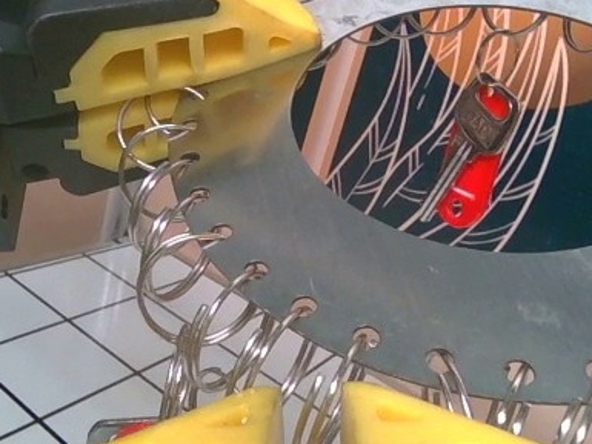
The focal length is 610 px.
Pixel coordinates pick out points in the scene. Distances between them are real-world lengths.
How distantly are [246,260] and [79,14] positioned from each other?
0.056 metres

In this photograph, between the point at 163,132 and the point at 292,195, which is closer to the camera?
the point at 292,195

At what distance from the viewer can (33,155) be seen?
0.140 m

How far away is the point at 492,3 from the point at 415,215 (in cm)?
48.9

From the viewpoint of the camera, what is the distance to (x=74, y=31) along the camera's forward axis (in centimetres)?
11.4

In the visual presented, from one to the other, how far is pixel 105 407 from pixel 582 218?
44.9 cm

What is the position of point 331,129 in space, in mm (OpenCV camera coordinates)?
(40, -105, 683)

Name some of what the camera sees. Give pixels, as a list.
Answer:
- red tag [123, 430]

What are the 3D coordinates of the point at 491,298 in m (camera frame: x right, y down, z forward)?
(0.031, 0.012, 0.098)

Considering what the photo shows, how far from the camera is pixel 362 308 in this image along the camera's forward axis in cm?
10.0

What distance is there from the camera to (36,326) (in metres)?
0.576

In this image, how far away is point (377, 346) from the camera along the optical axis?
96mm

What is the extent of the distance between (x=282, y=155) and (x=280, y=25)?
0.035m

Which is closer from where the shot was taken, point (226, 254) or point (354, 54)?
point (226, 254)

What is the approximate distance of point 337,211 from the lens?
4.46 inches

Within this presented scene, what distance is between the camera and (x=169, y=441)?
2.90 inches

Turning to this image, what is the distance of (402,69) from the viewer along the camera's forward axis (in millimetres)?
629
